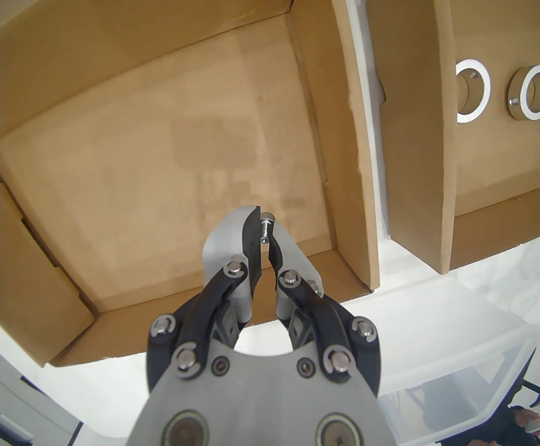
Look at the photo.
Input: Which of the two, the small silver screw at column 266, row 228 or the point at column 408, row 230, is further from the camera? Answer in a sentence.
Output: It would be the point at column 408, row 230.
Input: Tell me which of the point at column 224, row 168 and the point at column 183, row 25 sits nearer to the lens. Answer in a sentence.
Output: That's the point at column 183, row 25.
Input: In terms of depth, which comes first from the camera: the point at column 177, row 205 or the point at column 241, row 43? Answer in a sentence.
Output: The point at column 241, row 43 is closer.
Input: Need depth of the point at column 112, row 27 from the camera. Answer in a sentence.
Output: It's 106 millimetres away.
